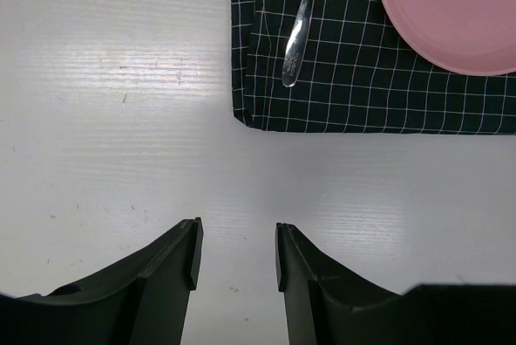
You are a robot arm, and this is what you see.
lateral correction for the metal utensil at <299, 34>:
Right.
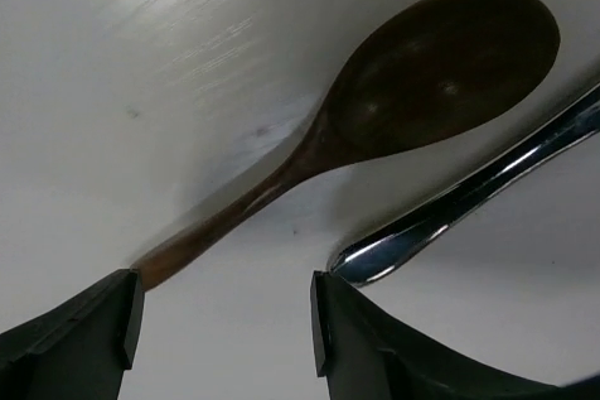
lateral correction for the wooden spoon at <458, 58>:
Right.
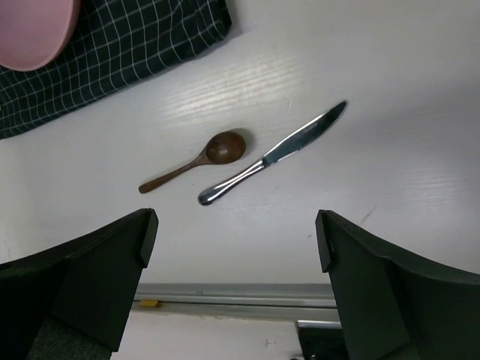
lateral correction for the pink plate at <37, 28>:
Left.
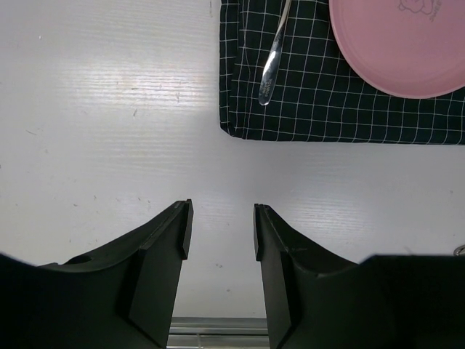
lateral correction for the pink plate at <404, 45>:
Right.
